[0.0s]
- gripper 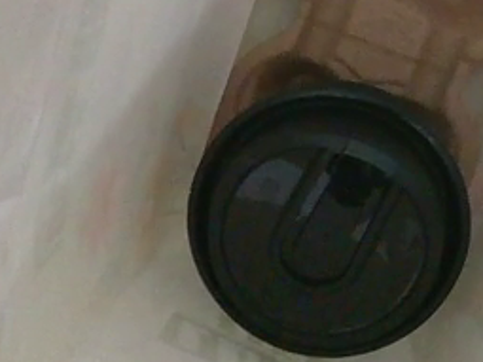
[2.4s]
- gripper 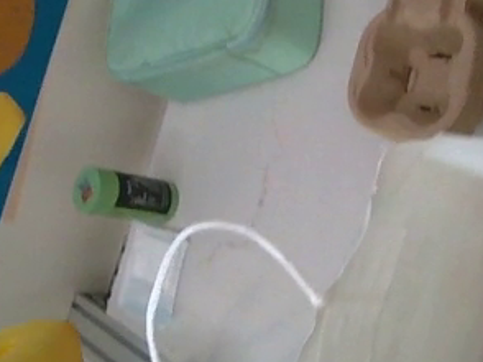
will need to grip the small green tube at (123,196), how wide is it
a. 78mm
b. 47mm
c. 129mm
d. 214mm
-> b.
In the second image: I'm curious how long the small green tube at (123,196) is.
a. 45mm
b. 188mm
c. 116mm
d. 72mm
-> c.
